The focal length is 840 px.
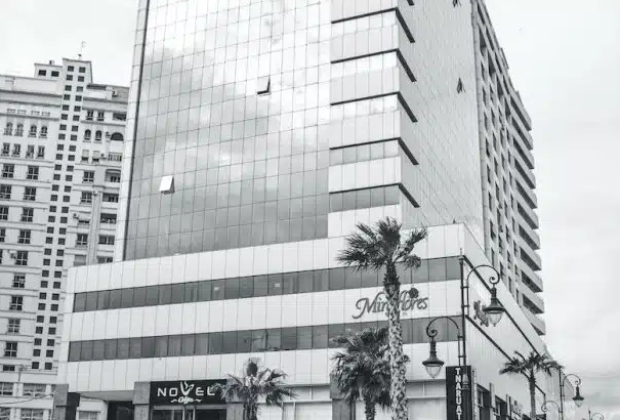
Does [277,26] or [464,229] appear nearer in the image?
[464,229]

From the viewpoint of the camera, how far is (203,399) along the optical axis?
65.7m

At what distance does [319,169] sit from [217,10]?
20425 millimetres

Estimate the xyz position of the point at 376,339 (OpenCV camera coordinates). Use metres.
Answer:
(3.94, 7.67, 49.69)

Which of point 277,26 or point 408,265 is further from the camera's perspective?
point 277,26

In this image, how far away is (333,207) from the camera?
67186 mm

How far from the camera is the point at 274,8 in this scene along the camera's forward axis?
7544cm

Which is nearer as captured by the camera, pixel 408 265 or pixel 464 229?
pixel 408 265

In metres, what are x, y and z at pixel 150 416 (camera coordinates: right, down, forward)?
(-12.90, 16.67, 67.76)

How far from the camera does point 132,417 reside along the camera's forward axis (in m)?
73.4

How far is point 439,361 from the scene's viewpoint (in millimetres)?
33216

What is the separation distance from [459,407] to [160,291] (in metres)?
27.2

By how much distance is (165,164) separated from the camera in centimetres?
7682

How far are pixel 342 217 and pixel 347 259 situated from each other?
2412cm

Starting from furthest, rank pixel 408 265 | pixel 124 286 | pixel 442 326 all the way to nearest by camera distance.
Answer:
pixel 124 286 > pixel 442 326 > pixel 408 265

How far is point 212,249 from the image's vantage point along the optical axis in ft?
235

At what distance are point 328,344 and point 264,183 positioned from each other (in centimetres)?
1590

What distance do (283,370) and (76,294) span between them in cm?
2187

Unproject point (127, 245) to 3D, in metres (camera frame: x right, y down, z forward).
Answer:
(-16.46, 3.19, 75.76)

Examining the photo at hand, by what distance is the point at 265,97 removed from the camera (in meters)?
73.4

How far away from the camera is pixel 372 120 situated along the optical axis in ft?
221

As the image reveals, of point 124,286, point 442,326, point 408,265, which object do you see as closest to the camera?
point 408,265

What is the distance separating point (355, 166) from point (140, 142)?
23.0m
